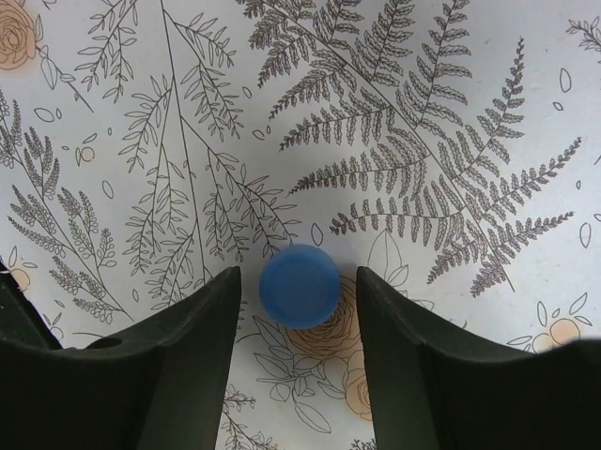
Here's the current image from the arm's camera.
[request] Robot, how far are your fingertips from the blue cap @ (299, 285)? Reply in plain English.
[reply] The Euclidean distance from the gripper fingertips to the blue cap @ (299, 285) is 0.4 inches.
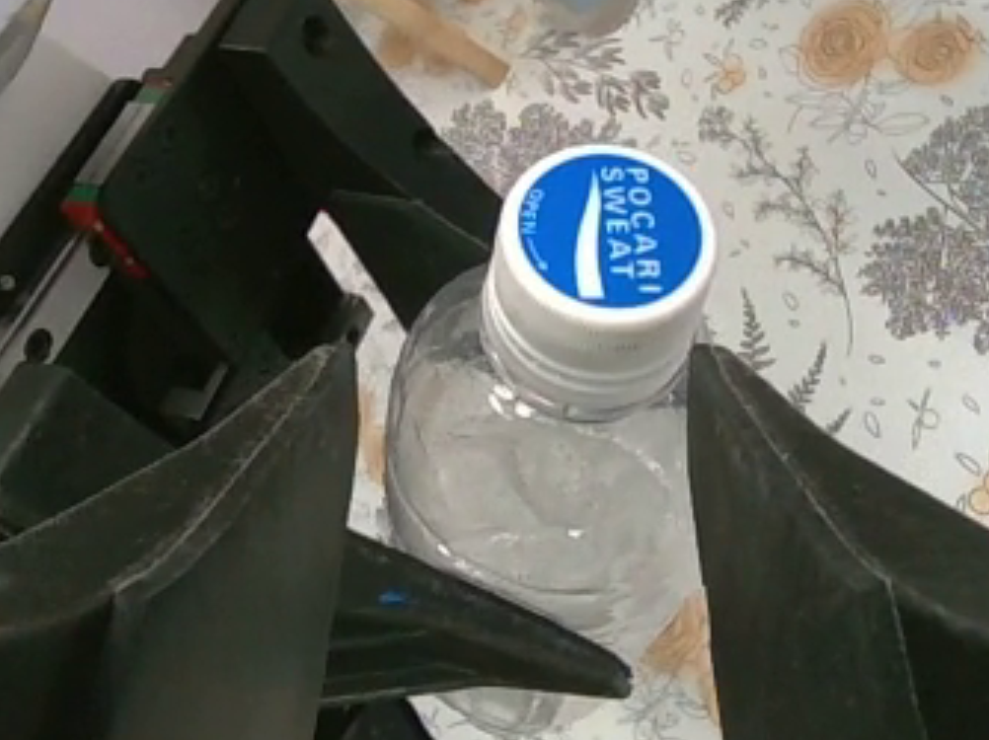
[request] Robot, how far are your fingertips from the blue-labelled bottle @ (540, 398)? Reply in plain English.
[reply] The Euclidean distance from the gripper fingertips to the blue-labelled bottle @ (540, 398) is 0.9 inches.
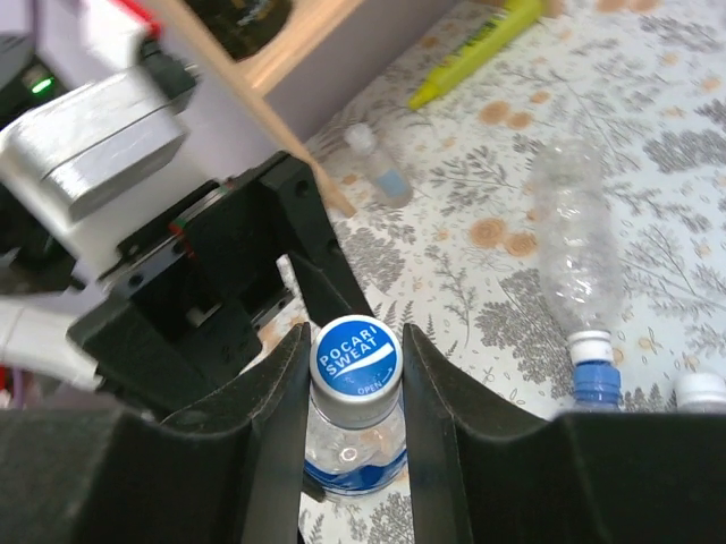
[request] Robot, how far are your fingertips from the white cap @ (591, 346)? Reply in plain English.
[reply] The Euclidean distance from the gripper fingertips to the white cap @ (591, 346) is 10.1 inches.
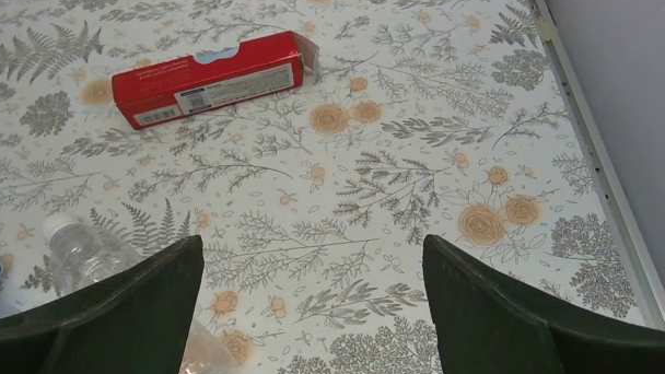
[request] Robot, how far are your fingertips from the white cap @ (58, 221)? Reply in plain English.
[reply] The Euclidean distance from the gripper fingertips to the white cap @ (58, 221) is 12.1 inches.
